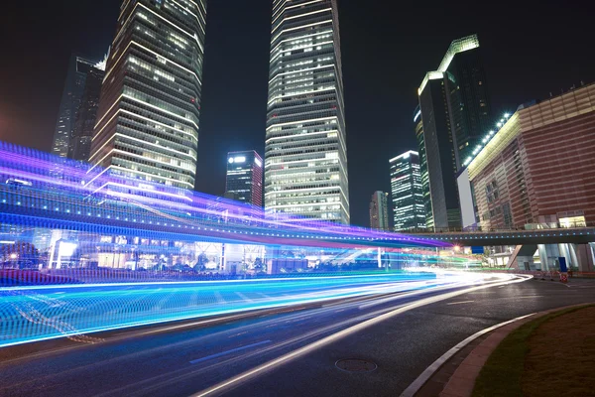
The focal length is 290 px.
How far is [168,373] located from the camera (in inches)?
255

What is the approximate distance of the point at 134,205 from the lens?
1740 inches

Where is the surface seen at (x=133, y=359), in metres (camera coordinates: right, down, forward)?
(-4.28, 4.21, 7.54)

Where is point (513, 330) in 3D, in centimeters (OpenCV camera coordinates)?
(728, 443, 975)

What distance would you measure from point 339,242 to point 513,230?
41.6 metres

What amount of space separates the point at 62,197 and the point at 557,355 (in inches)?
1823

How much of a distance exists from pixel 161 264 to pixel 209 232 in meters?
28.1

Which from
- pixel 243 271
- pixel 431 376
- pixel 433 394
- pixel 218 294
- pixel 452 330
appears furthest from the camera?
pixel 243 271

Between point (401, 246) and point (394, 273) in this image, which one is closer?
point (394, 273)

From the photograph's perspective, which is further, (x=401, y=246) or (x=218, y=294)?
(x=401, y=246)

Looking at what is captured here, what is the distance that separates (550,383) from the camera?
5.07 m

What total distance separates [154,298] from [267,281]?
669 inches

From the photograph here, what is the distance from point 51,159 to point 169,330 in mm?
37077

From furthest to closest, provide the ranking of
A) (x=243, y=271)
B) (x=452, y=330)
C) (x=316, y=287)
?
(x=243, y=271), (x=316, y=287), (x=452, y=330)

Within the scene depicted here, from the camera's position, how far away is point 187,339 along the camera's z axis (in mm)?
9531

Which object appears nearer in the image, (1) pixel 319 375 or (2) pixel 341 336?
(1) pixel 319 375

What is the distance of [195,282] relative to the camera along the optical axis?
96.5 ft

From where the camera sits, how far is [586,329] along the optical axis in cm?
893

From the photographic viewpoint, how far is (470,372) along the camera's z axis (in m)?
5.91

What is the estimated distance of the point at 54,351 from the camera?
834 cm

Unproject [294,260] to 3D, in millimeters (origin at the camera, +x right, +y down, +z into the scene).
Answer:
(-866, 15466, 72125)

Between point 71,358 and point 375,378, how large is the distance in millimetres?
7807

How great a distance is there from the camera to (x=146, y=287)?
30484 millimetres
